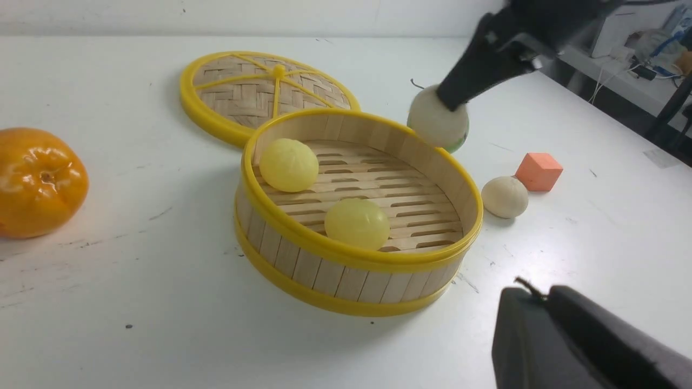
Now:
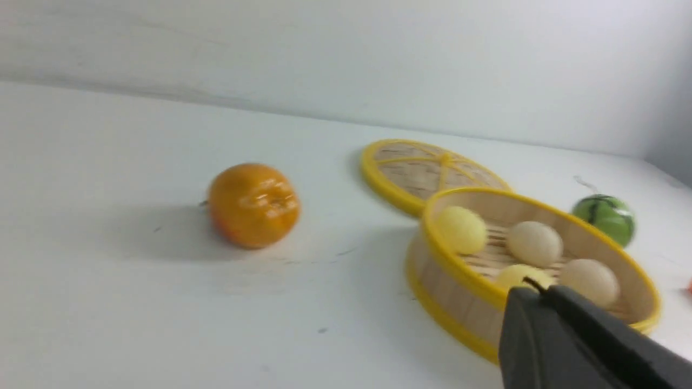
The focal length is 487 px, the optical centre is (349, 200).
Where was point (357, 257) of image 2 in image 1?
[176, 216]
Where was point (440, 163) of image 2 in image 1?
[273, 79]
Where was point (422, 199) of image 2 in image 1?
[252, 128]
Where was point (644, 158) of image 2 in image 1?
hidden
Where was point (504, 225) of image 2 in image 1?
[342, 145]
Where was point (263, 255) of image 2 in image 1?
[51, 240]
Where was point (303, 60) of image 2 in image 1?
out of view
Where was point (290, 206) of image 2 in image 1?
[73, 175]
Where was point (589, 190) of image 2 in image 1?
[434, 82]
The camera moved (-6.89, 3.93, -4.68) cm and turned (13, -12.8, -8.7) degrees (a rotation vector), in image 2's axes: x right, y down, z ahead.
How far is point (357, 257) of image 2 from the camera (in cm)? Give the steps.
Same point in image 1: (176, 216)
Lens distortion: small
Corrected for the turn = (176, 216) rotated by (-13, 12.8, 8.7) degrees = (280, 308)
Parallax in x = 280 − 357 = -77 px
Pixels from centre = 280 − 349 = -69 px
Depth = (focal length × move right − pixels from centre × move ahead) / parallax = (487 × (-6.89) − (-69) × (-4.68)) / (-77) = (-3355.43 − 322.92) / (-77) = -3678.35 / (-77) = 47.8 cm
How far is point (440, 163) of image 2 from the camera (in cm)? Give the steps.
Same point in image 1: (273, 79)
Lens distortion: small
Corrected for the turn = (273, 79) rotated by (-13, 12.8, 8.7) degrees = (393, 191)
Parallax in x = 393 − 440 = -47 px
Pixels from centre = 393 − 349 = 44 px
Depth = (focal length × move right − pixels from centre × move ahead) / parallax = (487 × (-6.89) − 44 × (-4.68)) / (-47) = (-3355.43 − (-205.92)) / (-47) = -3149.51 / (-47) = 67.0 cm
